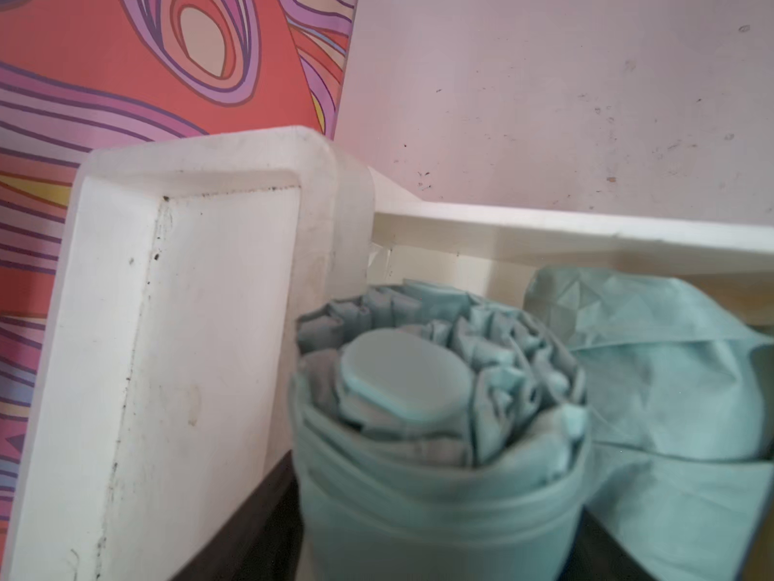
- From the wrist cam's point of view, where is the fabric located at (66, 77) relative to the gripper's aim, horizontally and vertically?
A. left: 13 inches / up: 4 inches
B. left: 13 inches / down: 4 inches
C. right: 13 inches / down: 4 inches
D. right: 13 inches / up: 4 inches
- A.
- find the forward offset of the fabric located at (66, 77) from the fingertips along the tool axis
A. 5 inches
B. 4 inches
C. 11 inches
D. 8 inches
- C.
